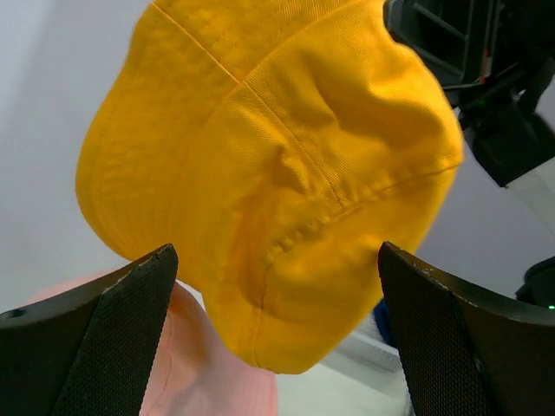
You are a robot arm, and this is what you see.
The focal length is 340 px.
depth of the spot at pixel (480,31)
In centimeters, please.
The depth is 20.1 centimeters.
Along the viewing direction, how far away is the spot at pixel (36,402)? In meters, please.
0.069 meters from the camera.
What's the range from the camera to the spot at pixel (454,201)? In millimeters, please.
694 millimeters.
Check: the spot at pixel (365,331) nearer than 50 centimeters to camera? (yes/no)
No
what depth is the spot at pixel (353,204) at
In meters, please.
0.143 meters, roughly.
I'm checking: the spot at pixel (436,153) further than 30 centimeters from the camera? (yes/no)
No
